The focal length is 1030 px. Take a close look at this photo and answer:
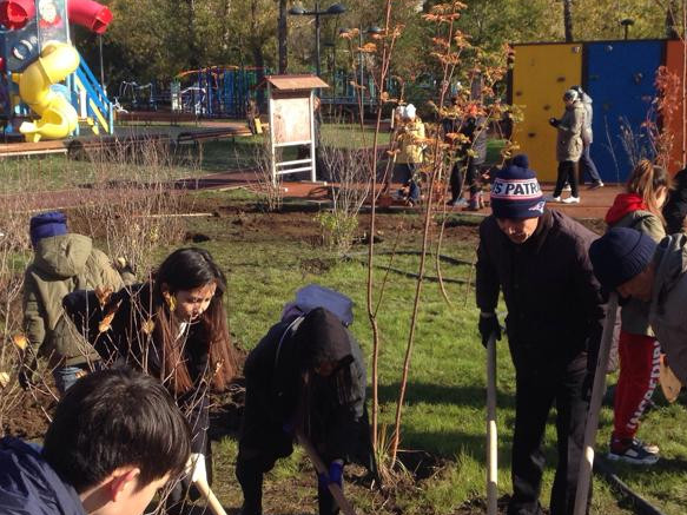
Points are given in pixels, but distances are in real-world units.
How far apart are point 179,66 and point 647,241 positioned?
32.7 m

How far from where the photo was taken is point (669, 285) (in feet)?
11.1

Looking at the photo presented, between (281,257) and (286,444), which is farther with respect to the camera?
(281,257)

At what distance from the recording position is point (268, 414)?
4.39 meters

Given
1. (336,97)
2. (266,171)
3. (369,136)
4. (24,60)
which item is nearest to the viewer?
(266,171)

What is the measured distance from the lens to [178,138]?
2355 cm

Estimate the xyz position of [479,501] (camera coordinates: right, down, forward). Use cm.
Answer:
(65, 118, 491)

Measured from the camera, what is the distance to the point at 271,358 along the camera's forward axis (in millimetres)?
4321

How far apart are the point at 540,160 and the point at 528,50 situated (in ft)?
6.77

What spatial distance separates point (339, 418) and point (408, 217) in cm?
935

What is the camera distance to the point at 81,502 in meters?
1.93

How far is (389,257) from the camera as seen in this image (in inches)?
414

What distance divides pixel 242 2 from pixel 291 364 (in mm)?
30852

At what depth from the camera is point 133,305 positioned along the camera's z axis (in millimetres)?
3961

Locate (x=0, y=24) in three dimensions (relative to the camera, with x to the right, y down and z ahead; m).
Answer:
(-8.61, -5.85, 26.15)

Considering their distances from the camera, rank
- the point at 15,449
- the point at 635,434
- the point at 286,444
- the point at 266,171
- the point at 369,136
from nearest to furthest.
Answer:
1. the point at 15,449
2. the point at 286,444
3. the point at 635,434
4. the point at 266,171
5. the point at 369,136

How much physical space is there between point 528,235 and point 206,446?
167 centimetres

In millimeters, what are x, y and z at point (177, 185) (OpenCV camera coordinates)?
(-2745, -1184, 17076)

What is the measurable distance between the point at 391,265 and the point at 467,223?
9.54 ft

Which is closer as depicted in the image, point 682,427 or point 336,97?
point 682,427

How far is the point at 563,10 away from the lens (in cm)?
3124

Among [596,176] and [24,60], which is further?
[24,60]

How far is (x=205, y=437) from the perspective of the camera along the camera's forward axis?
4.19m
